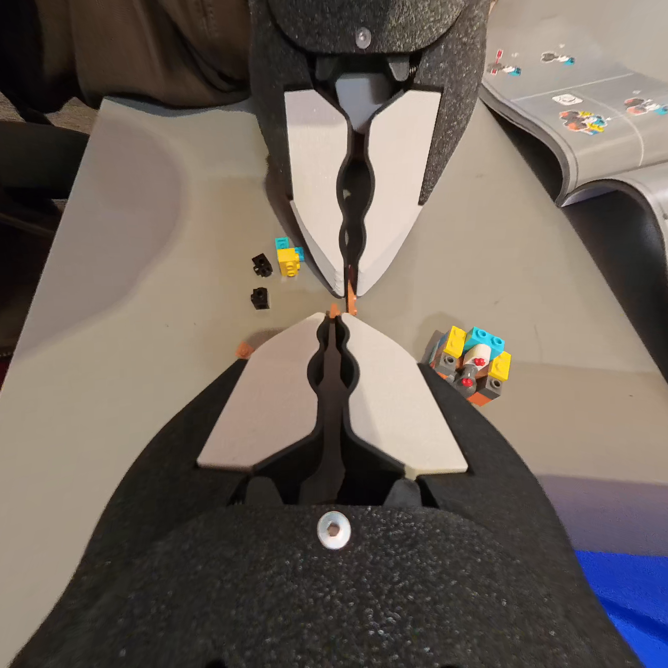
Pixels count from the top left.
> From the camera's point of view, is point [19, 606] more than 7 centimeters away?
Yes.
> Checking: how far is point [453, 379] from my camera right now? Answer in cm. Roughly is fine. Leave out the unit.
14
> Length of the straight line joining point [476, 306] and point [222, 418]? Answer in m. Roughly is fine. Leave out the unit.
0.16
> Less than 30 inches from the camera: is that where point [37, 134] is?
Yes.
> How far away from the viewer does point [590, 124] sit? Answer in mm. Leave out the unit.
190
